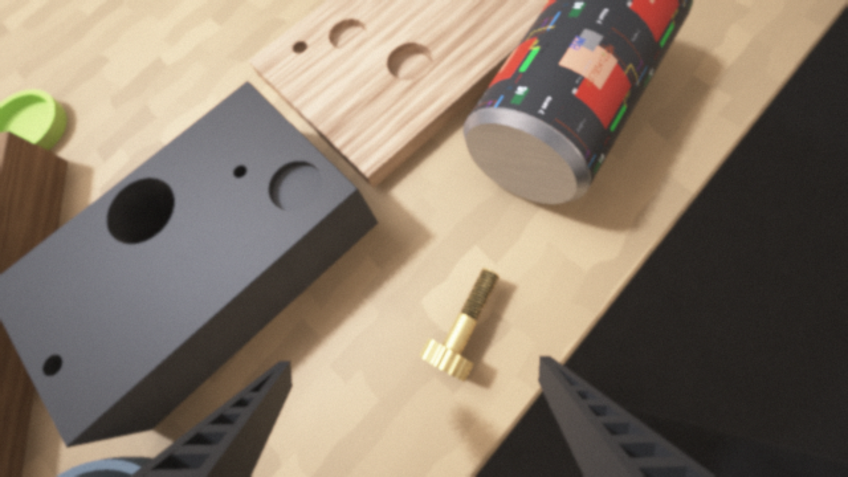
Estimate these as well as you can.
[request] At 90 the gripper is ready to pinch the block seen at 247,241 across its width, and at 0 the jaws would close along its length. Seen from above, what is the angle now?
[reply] 43°.
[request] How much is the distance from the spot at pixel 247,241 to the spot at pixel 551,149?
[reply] 13.8 cm.
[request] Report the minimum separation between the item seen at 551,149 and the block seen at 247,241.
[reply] 5.8 cm.
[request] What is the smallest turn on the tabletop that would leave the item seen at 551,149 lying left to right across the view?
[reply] 57°.
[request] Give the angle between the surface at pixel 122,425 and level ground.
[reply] 90°.
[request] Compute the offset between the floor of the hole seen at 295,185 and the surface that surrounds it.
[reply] 0.5 cm.
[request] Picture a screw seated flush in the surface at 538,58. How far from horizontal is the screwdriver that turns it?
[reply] 66°.
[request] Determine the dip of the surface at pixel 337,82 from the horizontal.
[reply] 0°.
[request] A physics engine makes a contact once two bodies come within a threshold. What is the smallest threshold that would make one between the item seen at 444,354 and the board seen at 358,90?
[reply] 7.9 cm.
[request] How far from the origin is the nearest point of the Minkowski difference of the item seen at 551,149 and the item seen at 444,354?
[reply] 4.6 cm.
